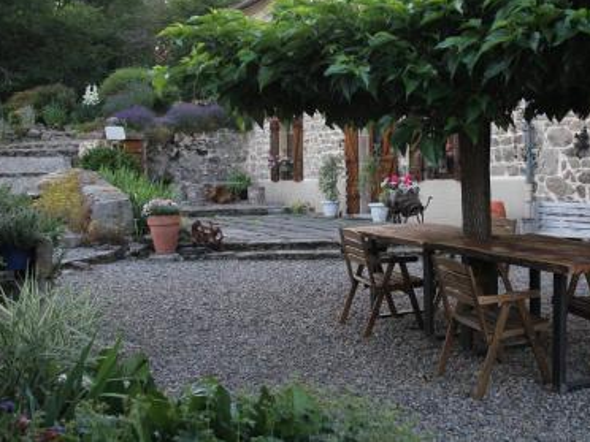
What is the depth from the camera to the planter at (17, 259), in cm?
537.1
